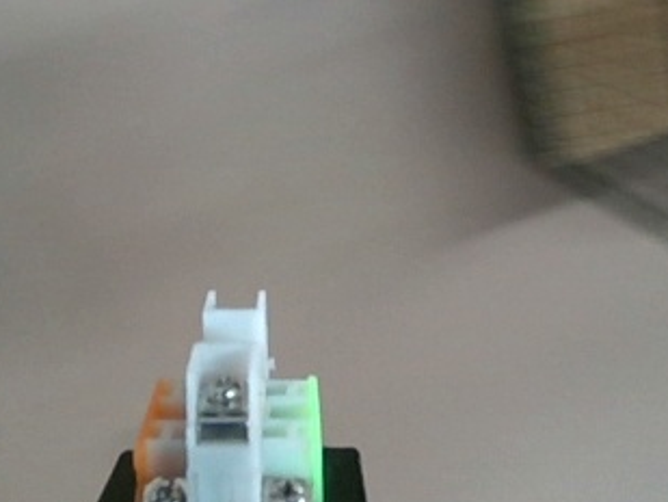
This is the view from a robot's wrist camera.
Query: Quick one: depth of the small white push-button switch located at (234, 436)?
1. 13.1 centimeters
2. 18.3 centimeters
Result: 1
Query: Give me the direct distance from the small white push-button switch located at (234, 436) to the spot at (364, 340).
1. 49.8 centimeters
2. 24.9 centimeters
3. 35.2 centimeters
Result: 3
Query: What's the z-distance of the spot at (135, 124) from the camera?
1. 84.9 centimeters
2. 40.3 centimeters
Result: 2
Query: At what distance from the camera does the spot at (381, 180) appear?
1. 31.5 centimeters
2. 22.3 centimeters
3. 44.6 centimeters
Result: 3
Query: How far does the spot at (364, 340) lie from the point of view of this shot?
1. 48.0 centimeters
2. 96.4 centimeters
3. 11.9 centimeters
4. 23.9 centimeters
Result: 1
Query: So how far is the spot at (563, 130) from the spot at (135, 124)?
1. 22.1 centimeters
2. 38.4 centimeters
Result: 1
Query: Give the depth of the spot at (563, 130) relative to the camera.
1. 24.2 centimeters
2. 44.2 centimeters
Result: 2
